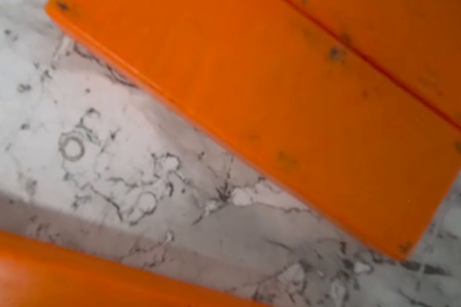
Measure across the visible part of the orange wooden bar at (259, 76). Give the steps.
Real span ≈ 2.9 cm
Edge pixels: (215, 138), (304, 15)
Span in pixels = √((304 - 215)² + (138 - 15)²) = 152 px
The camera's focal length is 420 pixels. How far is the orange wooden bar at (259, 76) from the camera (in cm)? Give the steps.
Depth = focal length × real span / span in pixels = 420 × 2.9 / 152 = 8.0 cm
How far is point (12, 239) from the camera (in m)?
0.090
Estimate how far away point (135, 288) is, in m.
0.083
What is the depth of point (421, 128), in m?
0.086
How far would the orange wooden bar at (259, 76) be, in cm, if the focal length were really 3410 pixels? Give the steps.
Depth = focal length × real span / span in pixels = 3410 × 2.9 / 152 = 65.1 cm
